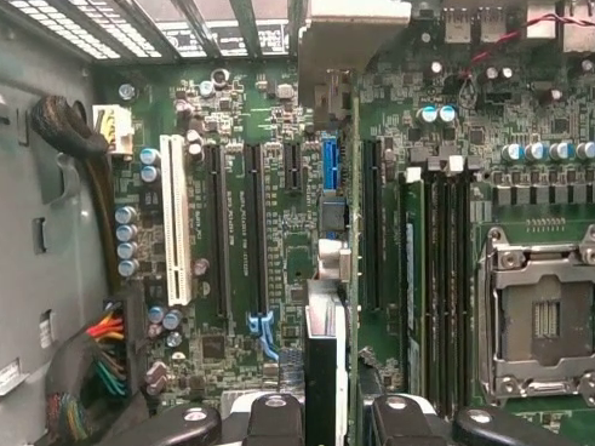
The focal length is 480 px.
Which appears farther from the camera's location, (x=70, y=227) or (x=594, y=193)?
(x=594, y=193)

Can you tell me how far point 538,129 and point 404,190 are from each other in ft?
0.266

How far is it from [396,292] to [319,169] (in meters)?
0.078

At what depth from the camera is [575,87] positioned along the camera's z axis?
0.250 metres

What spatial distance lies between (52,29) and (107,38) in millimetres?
22

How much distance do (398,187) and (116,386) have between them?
172 millimetres

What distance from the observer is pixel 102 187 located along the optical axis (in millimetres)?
243

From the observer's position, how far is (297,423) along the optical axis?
99 mm

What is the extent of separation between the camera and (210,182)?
246mm

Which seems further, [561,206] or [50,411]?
[561,206]

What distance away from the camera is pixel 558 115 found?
0.251 metres

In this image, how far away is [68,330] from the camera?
0.703 ft

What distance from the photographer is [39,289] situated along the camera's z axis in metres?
0.193

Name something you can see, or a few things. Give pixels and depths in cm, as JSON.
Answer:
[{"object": "gpu", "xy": [327, 347], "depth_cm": 12.4}, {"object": "motherboard", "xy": [499, 115], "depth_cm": 25.1}, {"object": "empty CPU socket", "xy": [543, 308], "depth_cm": 25.8}]

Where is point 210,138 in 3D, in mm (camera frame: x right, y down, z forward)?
(-46, -44, 251)

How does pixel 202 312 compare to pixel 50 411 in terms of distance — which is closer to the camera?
pixel 50 411

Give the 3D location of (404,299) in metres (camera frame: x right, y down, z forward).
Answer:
(0.057, 0.041, 0.255)

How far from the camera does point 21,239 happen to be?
18.1cm
